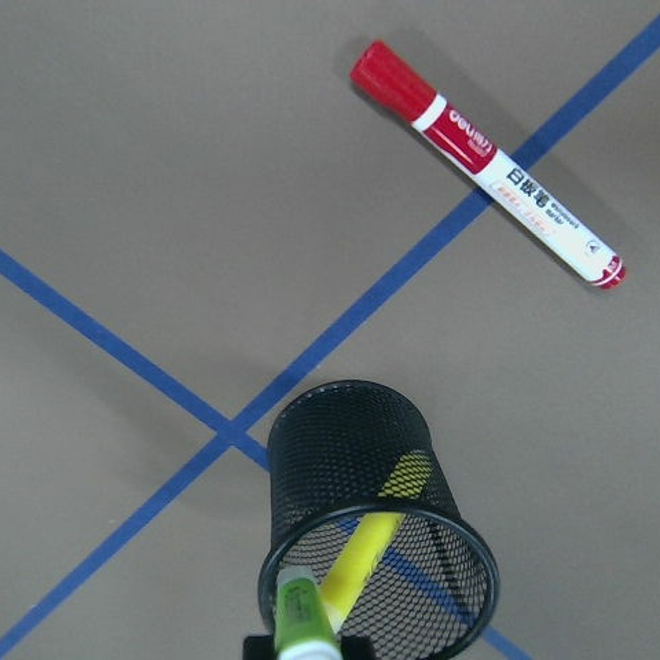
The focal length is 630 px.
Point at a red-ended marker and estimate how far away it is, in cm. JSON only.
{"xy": [486, 162], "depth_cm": 25.0}
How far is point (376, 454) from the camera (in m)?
0.256
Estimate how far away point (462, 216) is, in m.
0.271
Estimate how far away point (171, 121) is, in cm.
25.8
